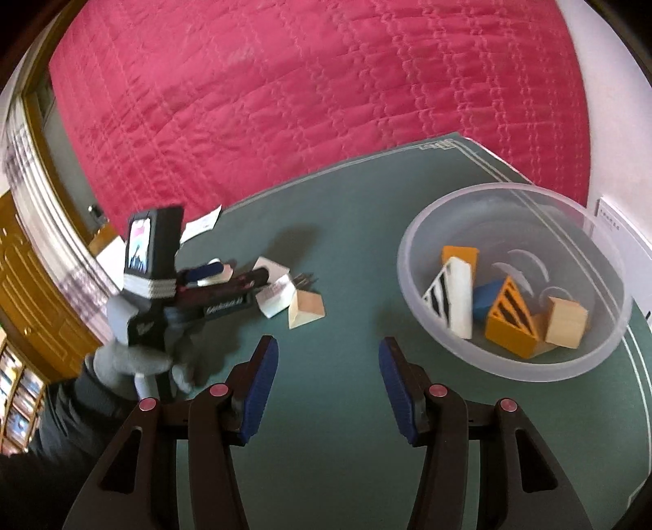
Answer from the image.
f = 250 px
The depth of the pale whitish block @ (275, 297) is 0.25 m.
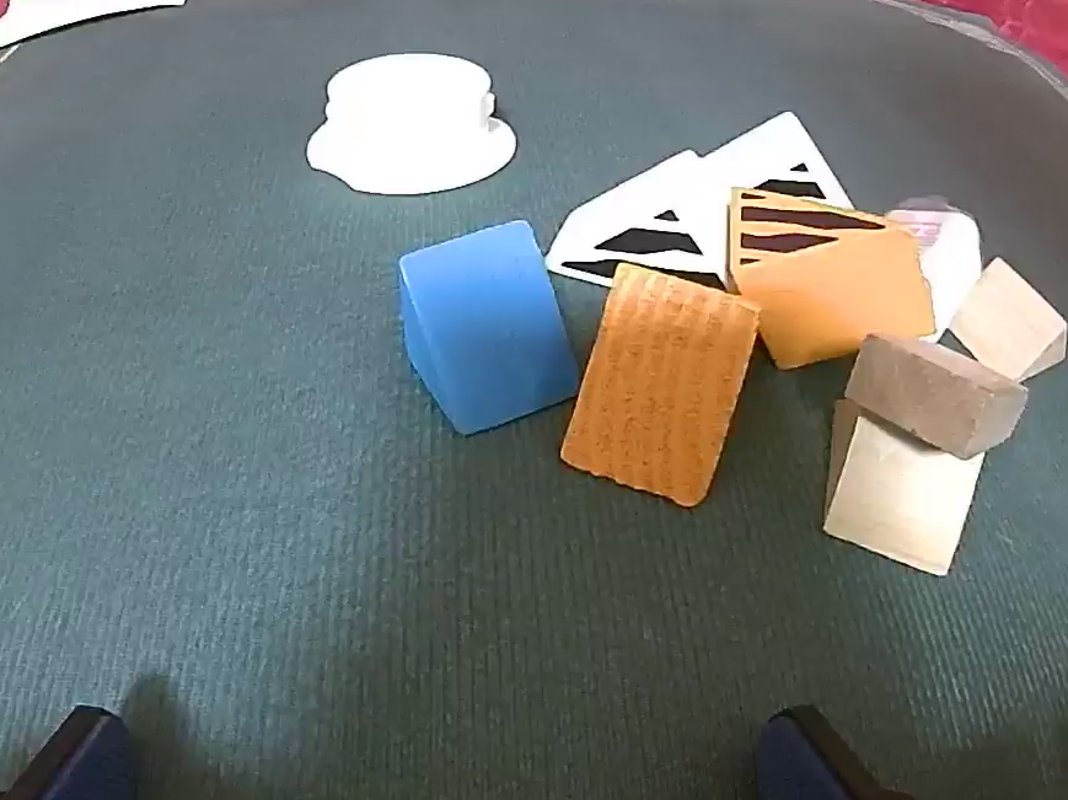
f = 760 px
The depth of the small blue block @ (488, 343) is 0.15 m.
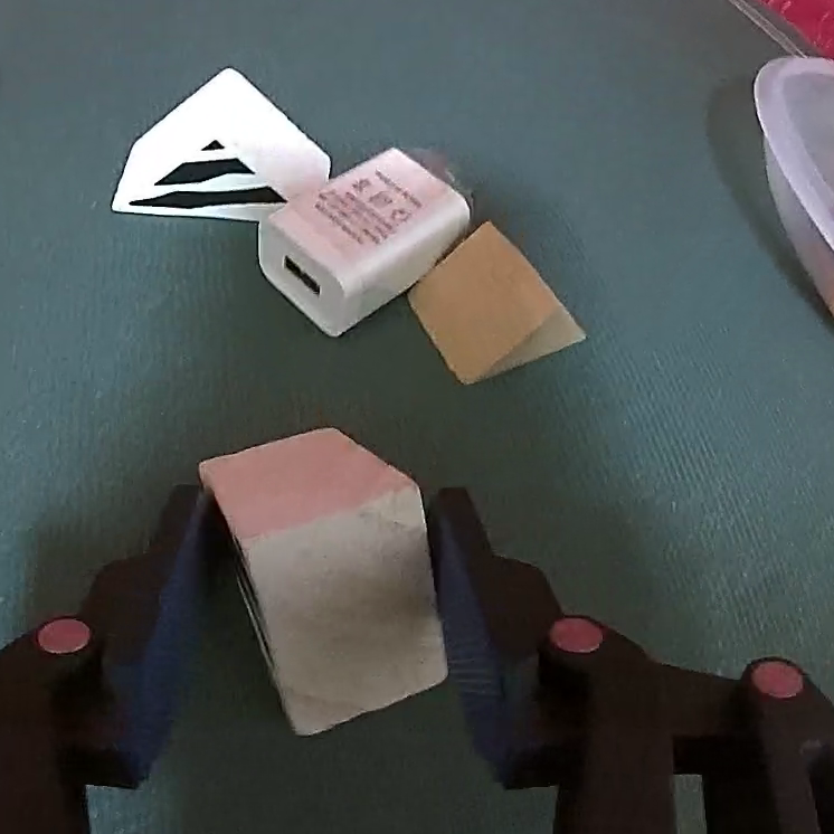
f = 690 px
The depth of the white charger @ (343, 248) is 0.15 m.
